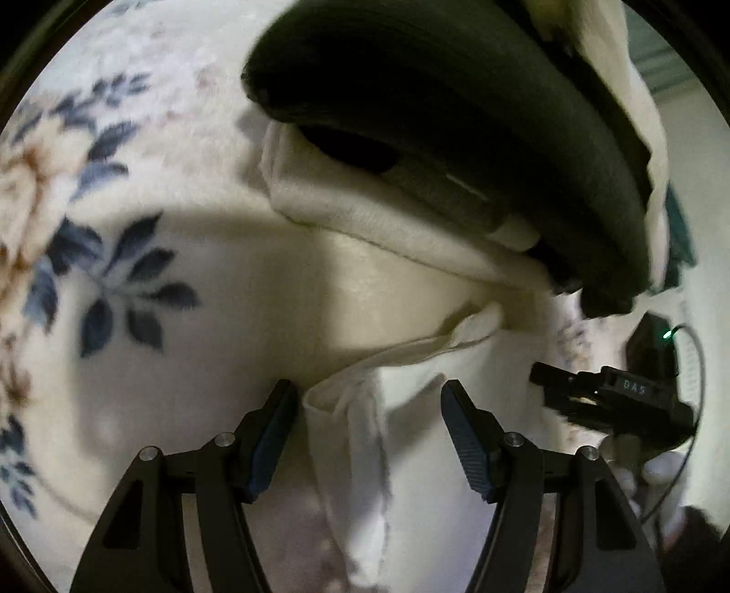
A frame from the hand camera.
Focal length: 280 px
**How far does the spot at pixel [157, 412] lie from the point of view of this shot, in millimeters?**
about 76mm

**How far does the spot at pixel [149, 412] lie from the point of view of this shot, in millimeters?**
about 74mm

**How far does the spot at pixel [146, 212] lie from the point of view of this shot, in millimeters?**
about 89mm

**How far does the spot at pixel [333, 424] lie from the point of view of this shot, in millimeters?**
about 103mm

**How far does the spot at pixel [457, 431] lie from the point of view of this shot, in millimeters?**
about 95mm

**How far does the spot at pixel [226, 220] lie from the point of view of this shot, in millimeters?**
about 111mm

